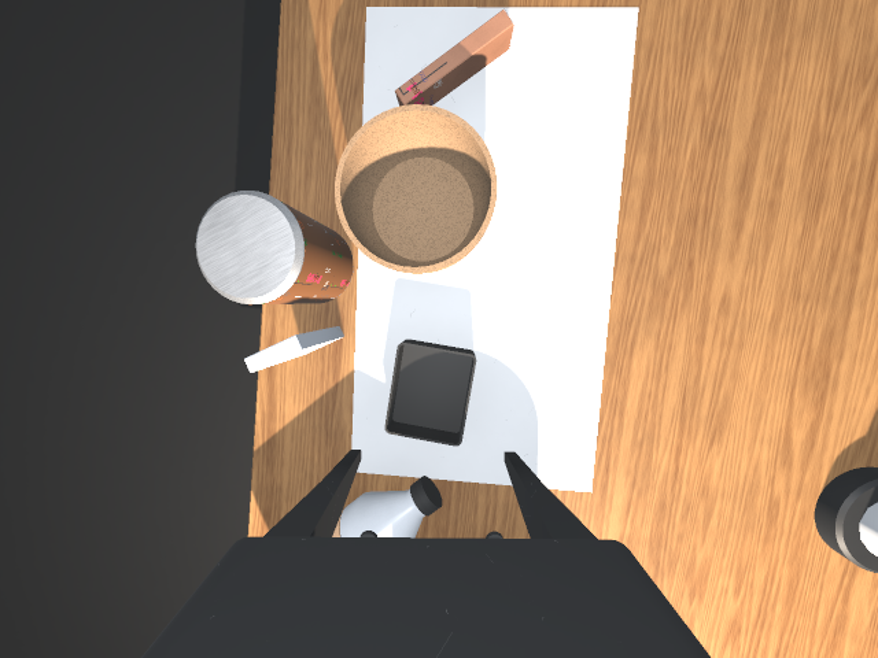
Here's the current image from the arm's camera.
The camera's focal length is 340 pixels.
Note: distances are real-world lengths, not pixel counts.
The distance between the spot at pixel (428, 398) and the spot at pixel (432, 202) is 18.6cm.
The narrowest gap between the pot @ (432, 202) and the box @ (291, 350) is 7.4cm.
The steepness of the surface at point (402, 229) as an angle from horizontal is 0 deg.
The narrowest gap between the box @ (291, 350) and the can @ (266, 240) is 2.5cm.
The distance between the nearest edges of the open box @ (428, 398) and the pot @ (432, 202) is 6.1cm.
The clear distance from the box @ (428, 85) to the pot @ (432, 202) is 1.9cm.
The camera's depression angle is 84 deg.
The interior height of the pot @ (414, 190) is 5.5cm.
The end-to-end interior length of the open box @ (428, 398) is 8.1cm.
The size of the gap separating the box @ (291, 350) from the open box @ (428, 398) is 5.8cm.
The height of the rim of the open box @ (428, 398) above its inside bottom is 2.6cm.
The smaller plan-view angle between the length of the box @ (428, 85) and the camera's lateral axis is 33 deg.
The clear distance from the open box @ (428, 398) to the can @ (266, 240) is 7.4cm.
